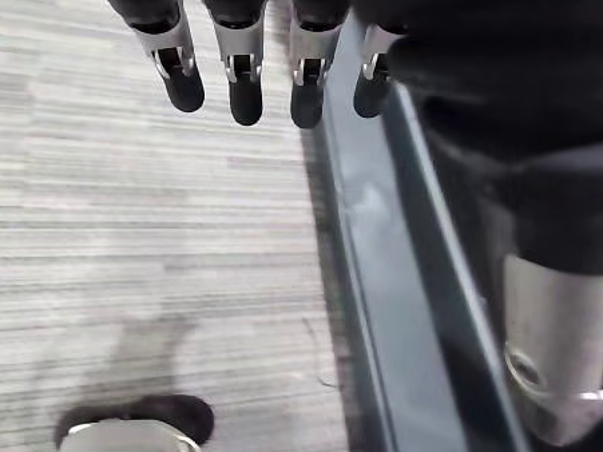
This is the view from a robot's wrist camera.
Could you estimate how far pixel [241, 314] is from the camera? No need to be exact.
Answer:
Looks like 63 cm.
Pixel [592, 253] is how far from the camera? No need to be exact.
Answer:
Estimated at 7 cm.
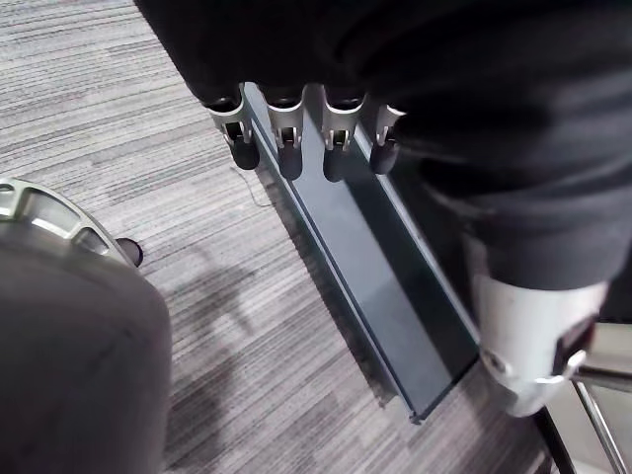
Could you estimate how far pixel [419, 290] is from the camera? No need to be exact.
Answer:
Looks like 59 cm.
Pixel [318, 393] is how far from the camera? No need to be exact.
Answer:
Estimated at 62 cm.
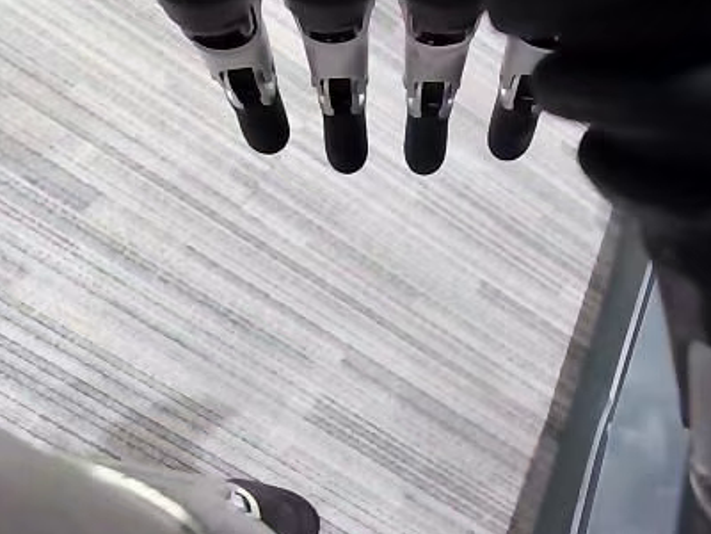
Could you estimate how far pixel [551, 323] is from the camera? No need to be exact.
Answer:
Looks like 72 cm.
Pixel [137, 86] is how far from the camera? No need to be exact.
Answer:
Estimated at 69 cm.
